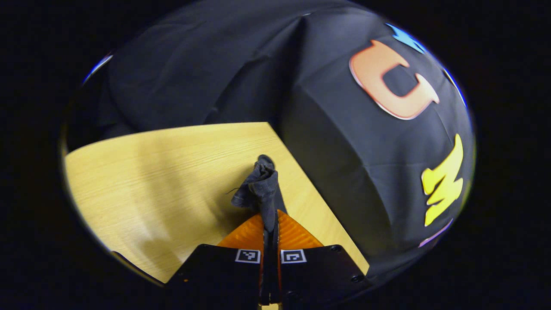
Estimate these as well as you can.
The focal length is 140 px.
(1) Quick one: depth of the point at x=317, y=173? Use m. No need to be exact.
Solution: approximately 0.43 metres
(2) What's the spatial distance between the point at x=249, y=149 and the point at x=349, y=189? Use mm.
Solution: approximately 331 millimetres
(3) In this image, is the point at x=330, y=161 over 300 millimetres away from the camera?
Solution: yes
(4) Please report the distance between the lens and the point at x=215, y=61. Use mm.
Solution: approximately 362 millimetres
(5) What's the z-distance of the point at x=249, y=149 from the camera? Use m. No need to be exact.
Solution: approximately 0.35 metres
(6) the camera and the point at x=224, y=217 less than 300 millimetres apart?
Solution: yes
